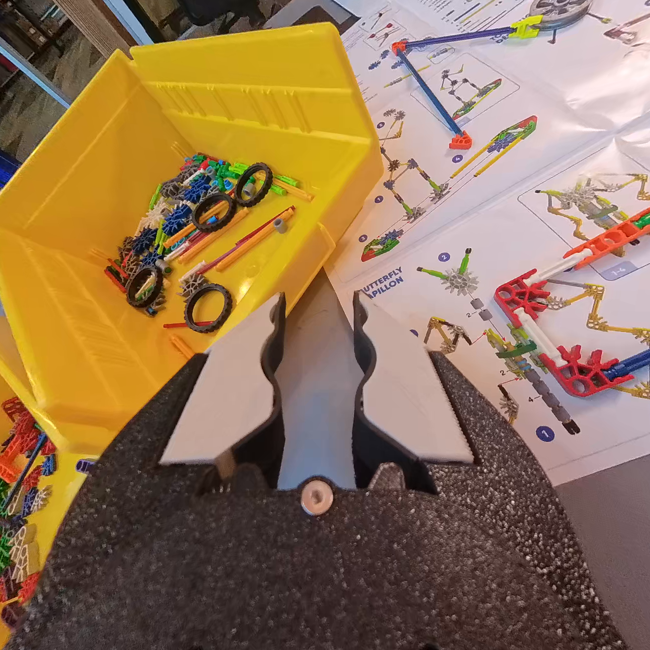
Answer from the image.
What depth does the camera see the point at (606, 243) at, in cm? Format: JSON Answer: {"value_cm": 13.7}
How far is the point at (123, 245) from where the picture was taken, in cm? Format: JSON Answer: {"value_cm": 32.2}
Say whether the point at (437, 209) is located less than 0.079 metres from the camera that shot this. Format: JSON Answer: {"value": false}
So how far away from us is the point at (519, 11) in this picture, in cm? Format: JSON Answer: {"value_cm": 21.8}
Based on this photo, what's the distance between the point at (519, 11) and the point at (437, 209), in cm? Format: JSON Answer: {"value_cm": 18.9}
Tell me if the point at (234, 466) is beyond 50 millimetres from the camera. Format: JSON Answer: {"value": true}
